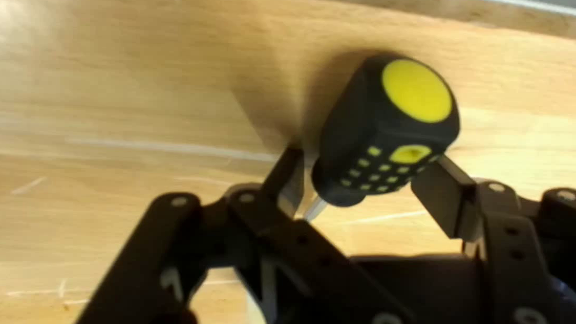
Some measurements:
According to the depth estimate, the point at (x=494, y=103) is 154 mm from the camera.
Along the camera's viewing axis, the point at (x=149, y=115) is 147 mm out.
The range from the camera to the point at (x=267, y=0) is 116 mm.
